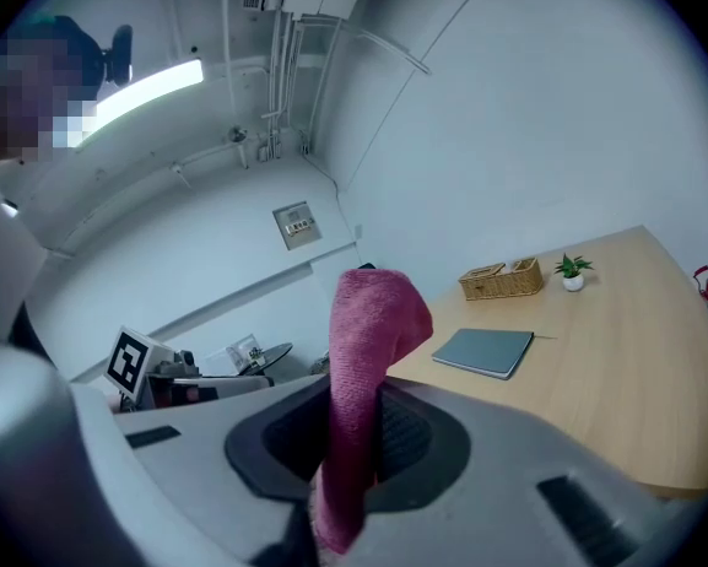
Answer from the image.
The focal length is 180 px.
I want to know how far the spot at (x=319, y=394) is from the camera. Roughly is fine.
8 cm

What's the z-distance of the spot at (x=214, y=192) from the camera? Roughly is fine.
196 cm

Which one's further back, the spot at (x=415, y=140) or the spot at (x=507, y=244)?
the spot at (x=415, y=140)

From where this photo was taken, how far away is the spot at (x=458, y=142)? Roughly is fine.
91 cm

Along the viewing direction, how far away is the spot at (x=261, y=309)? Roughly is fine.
208 cm

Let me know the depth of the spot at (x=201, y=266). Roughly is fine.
182 cm

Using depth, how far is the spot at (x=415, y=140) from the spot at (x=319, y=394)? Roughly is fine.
164 cm

